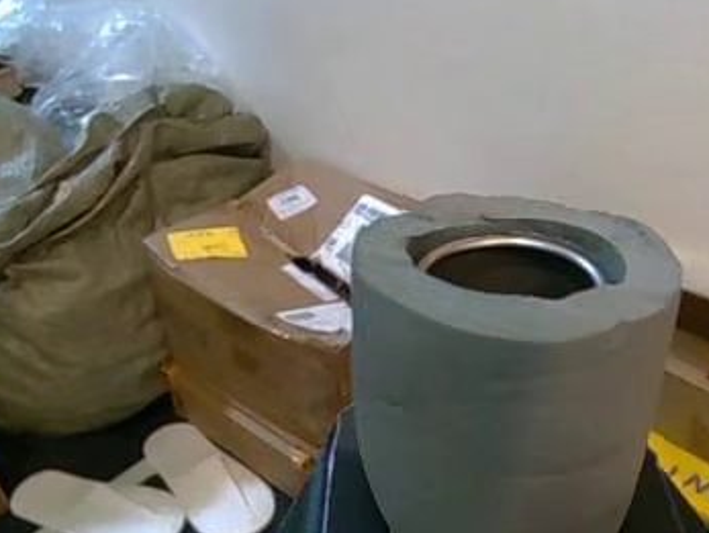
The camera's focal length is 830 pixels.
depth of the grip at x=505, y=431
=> 6.0 centimetres.
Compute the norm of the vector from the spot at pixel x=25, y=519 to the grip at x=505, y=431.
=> 121.1 centimetres.
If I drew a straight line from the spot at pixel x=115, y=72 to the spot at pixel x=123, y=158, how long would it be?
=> 17.3 centimetres.
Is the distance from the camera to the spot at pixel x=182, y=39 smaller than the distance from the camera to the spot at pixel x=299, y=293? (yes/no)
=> No.
